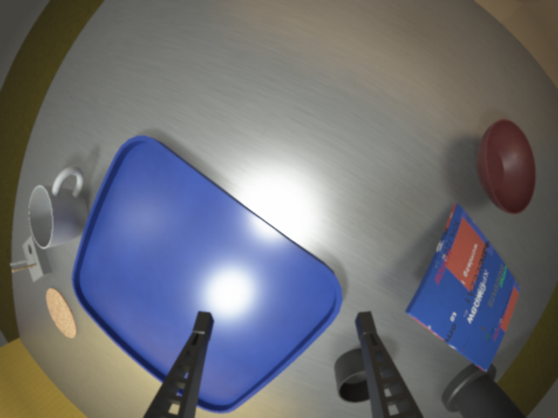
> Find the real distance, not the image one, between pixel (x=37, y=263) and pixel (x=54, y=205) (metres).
0.17 m
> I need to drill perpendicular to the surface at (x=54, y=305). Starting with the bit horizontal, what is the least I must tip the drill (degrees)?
90°
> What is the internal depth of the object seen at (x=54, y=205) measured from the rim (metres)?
0.05 m
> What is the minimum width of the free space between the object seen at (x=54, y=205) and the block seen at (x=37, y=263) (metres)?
0.09 m
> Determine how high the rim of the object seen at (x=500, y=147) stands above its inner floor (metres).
0.03 m
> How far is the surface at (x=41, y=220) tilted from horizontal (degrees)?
87°
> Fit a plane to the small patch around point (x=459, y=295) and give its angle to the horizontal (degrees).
19°
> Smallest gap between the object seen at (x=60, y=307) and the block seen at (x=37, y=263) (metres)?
0.02 m
